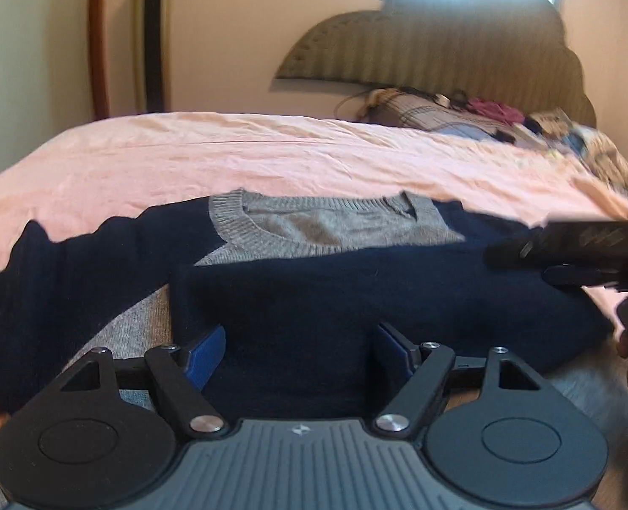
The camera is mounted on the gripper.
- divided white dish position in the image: no divided white dish in view
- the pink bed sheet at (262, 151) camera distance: 30.5cm
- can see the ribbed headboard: yes
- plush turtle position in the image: not in frame
